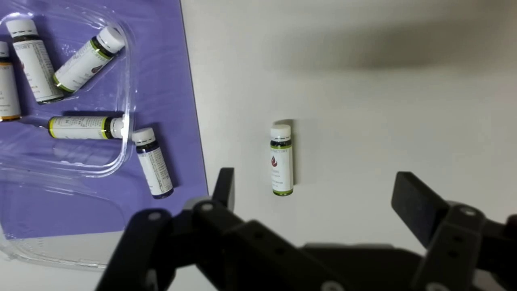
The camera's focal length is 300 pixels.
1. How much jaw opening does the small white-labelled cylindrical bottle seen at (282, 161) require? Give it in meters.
Best guess: 0.025 m.
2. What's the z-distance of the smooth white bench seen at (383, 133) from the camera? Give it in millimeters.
Somewhere near 334 mm.
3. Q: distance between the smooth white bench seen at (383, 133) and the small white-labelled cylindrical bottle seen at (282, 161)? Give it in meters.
About 0.120 m apart.
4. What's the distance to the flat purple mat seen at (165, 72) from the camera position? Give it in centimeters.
Roughly 31.0 cm from the viewpoint.
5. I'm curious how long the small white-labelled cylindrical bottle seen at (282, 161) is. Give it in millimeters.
It comes to about 81 mm.
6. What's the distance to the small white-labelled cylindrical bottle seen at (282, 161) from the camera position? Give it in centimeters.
Around 31.9 cm.
